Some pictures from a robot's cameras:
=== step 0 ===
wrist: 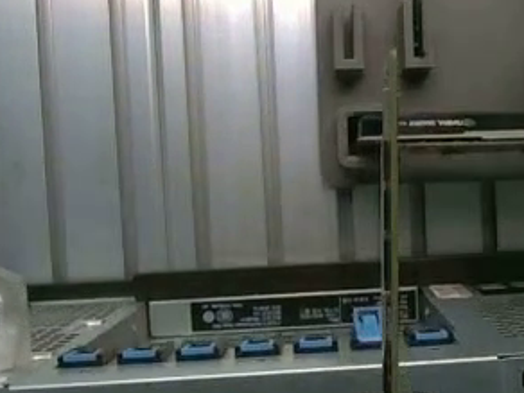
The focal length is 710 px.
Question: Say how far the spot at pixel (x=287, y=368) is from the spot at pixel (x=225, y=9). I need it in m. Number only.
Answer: 0.230

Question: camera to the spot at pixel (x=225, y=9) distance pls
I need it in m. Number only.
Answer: 0.393

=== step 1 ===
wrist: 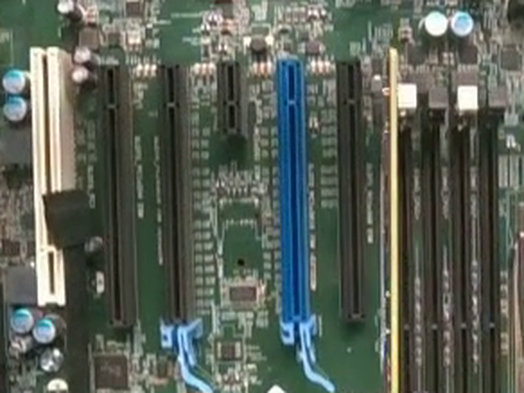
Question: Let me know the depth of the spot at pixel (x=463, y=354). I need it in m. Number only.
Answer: 0.245

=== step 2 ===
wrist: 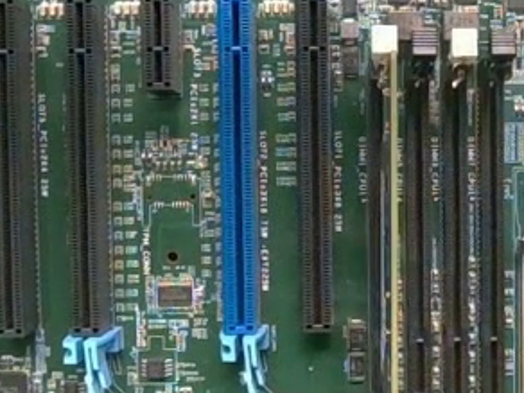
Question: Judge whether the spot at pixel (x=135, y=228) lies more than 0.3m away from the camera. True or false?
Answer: False.

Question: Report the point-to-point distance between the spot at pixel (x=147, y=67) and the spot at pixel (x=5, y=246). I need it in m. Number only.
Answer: 0.062

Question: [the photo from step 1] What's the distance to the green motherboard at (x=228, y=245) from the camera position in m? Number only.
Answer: 0.254

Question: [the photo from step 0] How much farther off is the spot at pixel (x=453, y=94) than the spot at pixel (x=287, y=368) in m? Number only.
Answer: 0.146

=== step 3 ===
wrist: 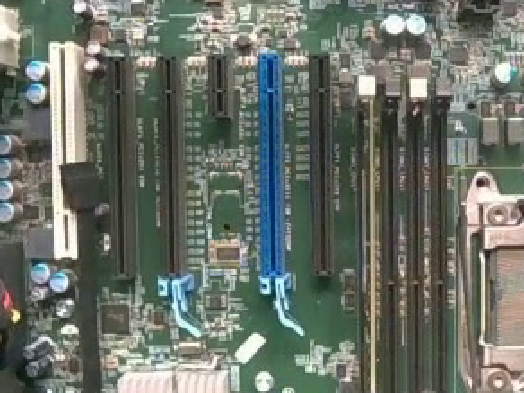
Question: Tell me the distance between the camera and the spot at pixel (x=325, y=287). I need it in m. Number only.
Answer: 0.299

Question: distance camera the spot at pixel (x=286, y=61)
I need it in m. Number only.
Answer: 0.298

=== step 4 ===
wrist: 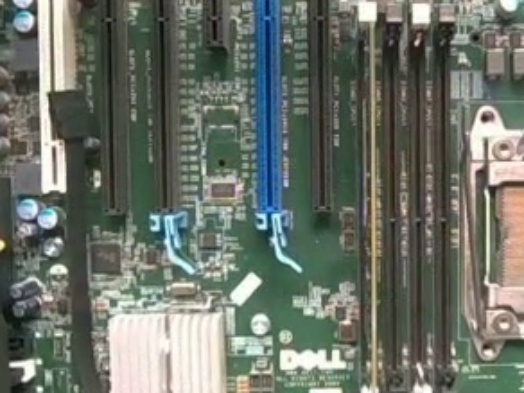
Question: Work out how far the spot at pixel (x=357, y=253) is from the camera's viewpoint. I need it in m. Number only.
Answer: 0.287

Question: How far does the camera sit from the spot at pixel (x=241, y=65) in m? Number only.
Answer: 0.289

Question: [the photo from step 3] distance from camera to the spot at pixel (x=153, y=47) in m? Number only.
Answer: 0.303

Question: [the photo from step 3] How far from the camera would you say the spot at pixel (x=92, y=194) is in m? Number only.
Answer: 0.289

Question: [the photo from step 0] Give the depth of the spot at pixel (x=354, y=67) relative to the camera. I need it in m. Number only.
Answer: 0.357

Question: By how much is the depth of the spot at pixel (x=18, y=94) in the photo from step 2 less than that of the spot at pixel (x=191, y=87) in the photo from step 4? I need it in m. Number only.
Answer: 0.091

